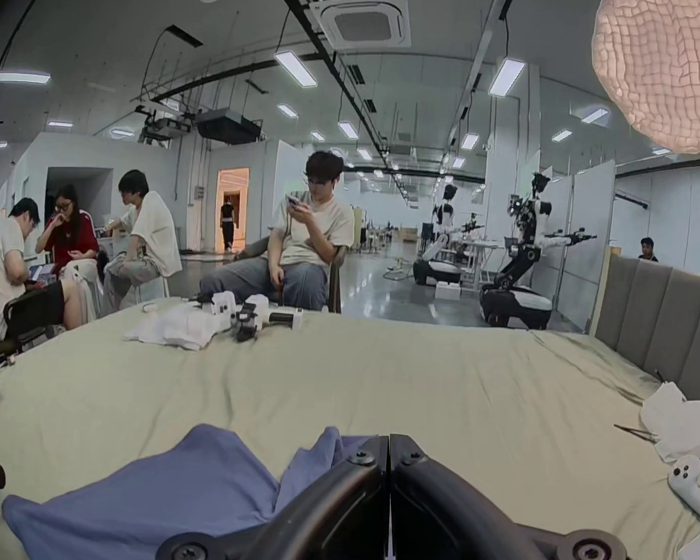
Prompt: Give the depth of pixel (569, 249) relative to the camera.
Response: 2.64m.

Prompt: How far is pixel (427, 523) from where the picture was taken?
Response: 0.06m.

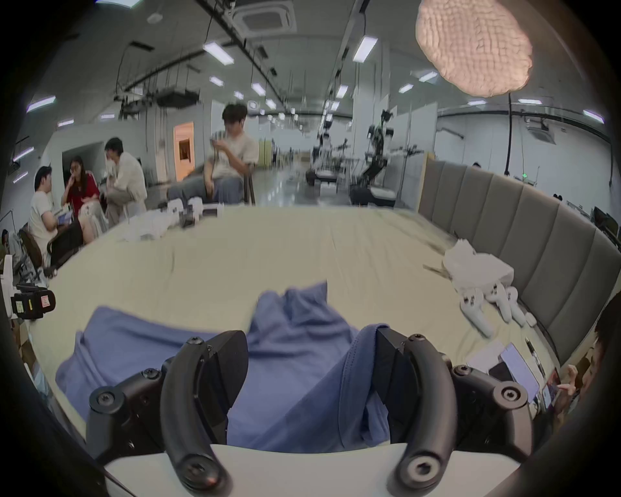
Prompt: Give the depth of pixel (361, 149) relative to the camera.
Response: 4.95m.

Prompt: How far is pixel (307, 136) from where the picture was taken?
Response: 6.41m.

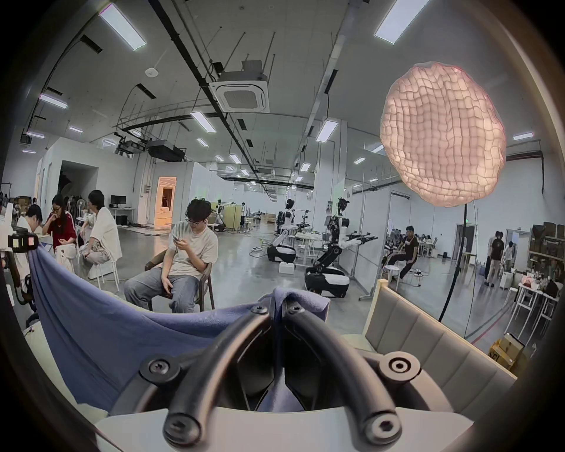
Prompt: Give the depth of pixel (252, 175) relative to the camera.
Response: 7.82m.

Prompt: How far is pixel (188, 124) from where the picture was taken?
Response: 5.33m.

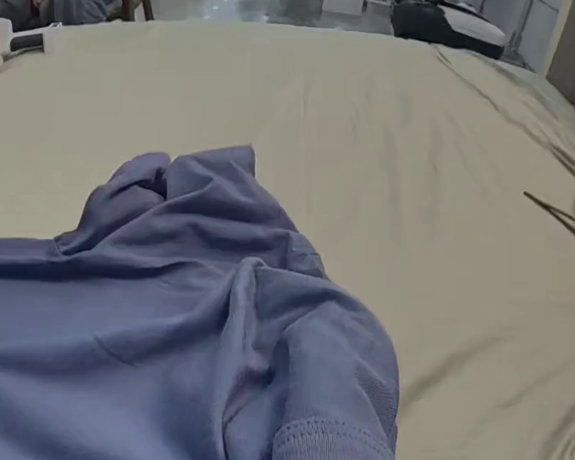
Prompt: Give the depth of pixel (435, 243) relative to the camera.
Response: 0.37m.

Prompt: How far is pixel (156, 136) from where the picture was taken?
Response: 0.47m.

